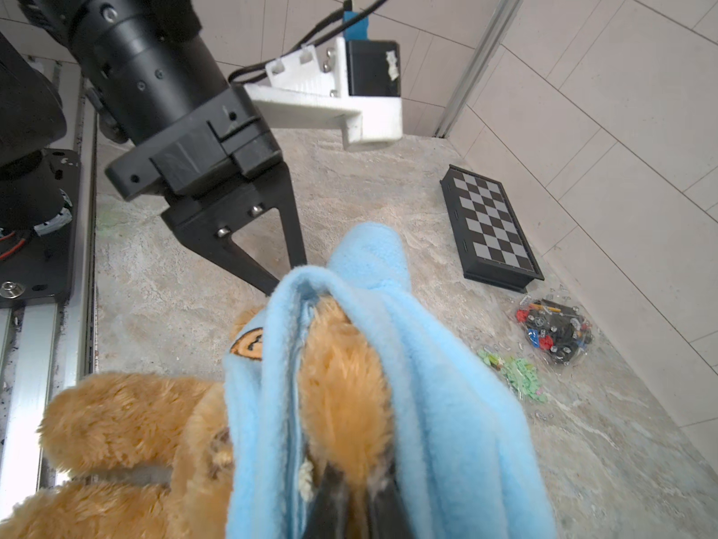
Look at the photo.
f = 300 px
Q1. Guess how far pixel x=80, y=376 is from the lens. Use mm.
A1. 242 mm.

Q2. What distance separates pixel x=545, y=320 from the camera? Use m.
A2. 0.459 m.

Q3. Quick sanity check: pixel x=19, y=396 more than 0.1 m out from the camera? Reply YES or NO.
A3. YES.

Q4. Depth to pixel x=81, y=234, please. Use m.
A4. 0.315 m.

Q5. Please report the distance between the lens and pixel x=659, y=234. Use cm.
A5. 49.8 cm.

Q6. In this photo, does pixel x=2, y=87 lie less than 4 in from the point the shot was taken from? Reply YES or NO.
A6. NO.

